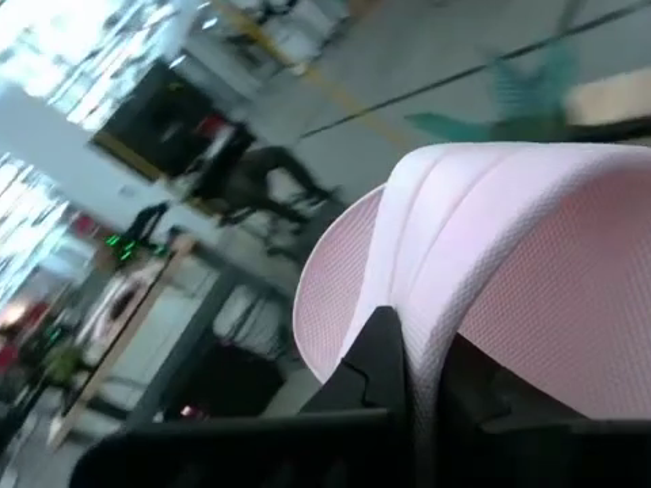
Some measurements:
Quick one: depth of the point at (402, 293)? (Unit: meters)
Approximately 0.098 m
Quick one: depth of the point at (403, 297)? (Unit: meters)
Approximately 0.096 m
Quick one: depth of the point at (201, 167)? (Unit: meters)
Approximately 2.588 m
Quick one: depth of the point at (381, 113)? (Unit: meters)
Approximately 3.607 m
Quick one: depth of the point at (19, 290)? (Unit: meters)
Approximately 4.060 m
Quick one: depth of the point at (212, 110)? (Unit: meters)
Approximately 2.528 m
